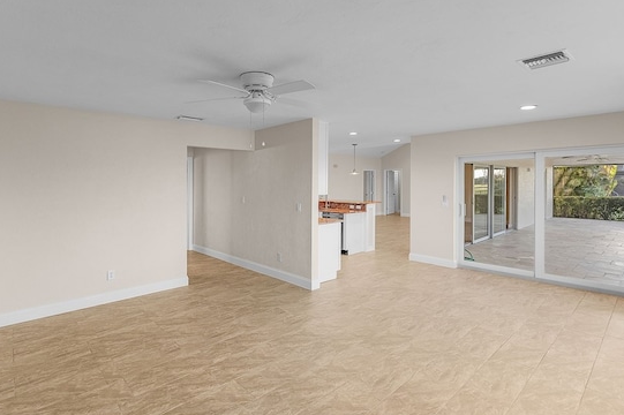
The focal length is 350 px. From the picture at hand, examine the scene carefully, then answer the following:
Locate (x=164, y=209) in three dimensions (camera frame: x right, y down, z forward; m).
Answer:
(-2.16, 0.02, 5.07)

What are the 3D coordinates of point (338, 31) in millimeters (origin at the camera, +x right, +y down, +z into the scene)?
(164, -1089, 2142)

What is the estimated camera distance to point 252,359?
10.0 ft

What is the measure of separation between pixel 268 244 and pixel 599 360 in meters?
4.29

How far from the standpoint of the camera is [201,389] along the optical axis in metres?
2.60

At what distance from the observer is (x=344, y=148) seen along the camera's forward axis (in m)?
10.8

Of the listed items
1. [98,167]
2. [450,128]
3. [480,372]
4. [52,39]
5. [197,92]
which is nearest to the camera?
[52,39]

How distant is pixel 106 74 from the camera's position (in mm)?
2937

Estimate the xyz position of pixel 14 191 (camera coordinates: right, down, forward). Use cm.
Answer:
(-331, -17, 384)

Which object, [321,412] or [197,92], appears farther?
[197,92]

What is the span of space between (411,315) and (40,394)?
3480 mm

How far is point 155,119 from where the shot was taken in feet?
16.0

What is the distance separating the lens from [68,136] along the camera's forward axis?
4.19 m

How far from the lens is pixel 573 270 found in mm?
5563

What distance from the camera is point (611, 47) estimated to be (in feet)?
7.92

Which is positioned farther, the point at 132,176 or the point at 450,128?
the point at 450,128

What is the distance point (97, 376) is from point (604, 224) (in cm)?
717

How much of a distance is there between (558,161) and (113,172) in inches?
255

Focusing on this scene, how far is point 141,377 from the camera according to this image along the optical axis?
9.04 ft

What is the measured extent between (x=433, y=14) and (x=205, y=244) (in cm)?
650

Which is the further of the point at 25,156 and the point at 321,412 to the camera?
the point at 25,156

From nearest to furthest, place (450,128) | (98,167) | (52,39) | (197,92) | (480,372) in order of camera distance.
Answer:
(52,39) < (480,372) < (197,92) < (98,167) < (450,128)

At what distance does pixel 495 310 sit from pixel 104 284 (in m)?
4.90
